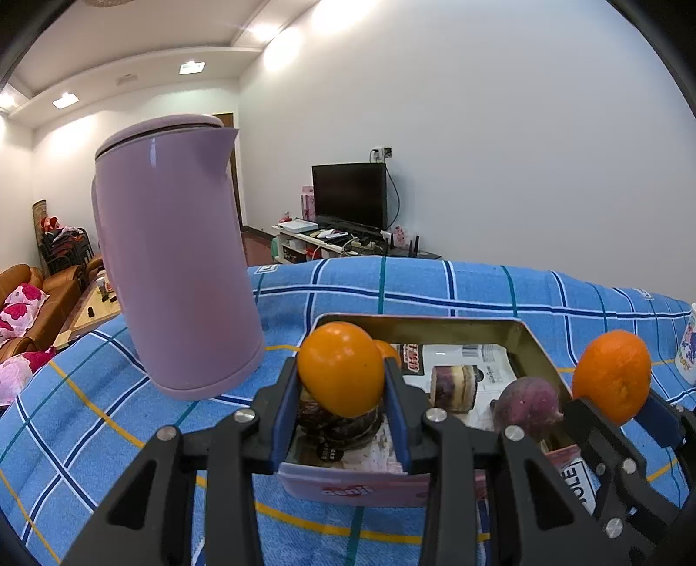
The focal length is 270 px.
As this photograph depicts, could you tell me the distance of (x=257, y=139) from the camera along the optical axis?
302.3 cm

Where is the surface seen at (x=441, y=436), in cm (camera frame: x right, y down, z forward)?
(3.0, 4.1, 6.8)

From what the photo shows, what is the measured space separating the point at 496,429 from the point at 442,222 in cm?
149.5

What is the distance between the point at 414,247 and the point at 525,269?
123.7 centimetres

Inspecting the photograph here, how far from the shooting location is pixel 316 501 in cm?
12.8

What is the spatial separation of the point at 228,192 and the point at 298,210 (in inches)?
104.60

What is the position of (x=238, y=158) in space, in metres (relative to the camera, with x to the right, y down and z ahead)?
(-1.652, -2.244, 3.642)

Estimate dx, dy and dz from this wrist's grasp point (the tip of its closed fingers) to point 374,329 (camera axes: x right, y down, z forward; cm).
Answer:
(3.2, -0.5, 11.6)

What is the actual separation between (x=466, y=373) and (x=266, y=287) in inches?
9.90

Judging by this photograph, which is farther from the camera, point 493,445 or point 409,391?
point 409,391

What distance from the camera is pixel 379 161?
1.627m

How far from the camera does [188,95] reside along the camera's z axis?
2716 millimetres

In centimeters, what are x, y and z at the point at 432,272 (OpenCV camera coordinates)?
(10.7, -3.0, 29.8)

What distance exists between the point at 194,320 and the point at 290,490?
0.141 metres

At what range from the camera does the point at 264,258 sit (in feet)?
9.928

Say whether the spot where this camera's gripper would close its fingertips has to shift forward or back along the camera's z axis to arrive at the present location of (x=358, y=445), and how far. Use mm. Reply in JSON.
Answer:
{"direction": "forward", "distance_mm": 29}

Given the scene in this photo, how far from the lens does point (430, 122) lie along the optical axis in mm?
1247

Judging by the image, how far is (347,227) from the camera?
192.9 centimetres

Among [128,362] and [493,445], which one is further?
[128,362]

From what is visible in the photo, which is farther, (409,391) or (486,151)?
(486,151)

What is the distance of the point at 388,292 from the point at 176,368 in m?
0.225

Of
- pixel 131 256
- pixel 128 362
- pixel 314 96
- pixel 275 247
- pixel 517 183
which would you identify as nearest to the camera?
pixel 131 256

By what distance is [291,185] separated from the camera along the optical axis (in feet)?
8.733

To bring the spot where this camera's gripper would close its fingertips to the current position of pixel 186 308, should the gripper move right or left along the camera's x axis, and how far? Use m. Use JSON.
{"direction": "left", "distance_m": 0.117}

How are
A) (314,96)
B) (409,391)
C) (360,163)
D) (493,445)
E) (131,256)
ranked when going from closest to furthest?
(493,445)
(409,391)
(131,256)
(360,163)
(314,96)

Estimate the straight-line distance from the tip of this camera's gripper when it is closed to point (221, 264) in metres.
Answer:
0.129

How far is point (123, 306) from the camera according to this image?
167 millimetres
